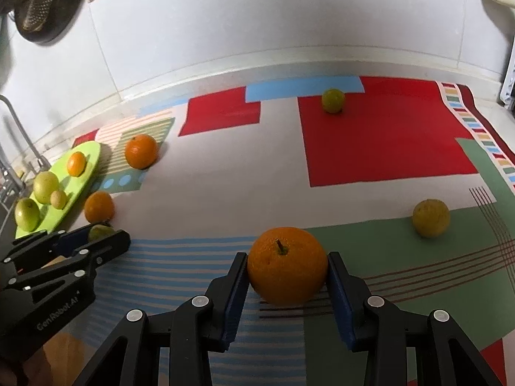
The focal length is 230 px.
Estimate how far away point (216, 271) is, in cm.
13.9
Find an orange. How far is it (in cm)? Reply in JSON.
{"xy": [287, 261], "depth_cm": 9.6}
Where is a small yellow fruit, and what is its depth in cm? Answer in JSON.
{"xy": [431, 218], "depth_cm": 12.5}
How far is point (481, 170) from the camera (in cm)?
17.2
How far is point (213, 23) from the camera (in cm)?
23.2
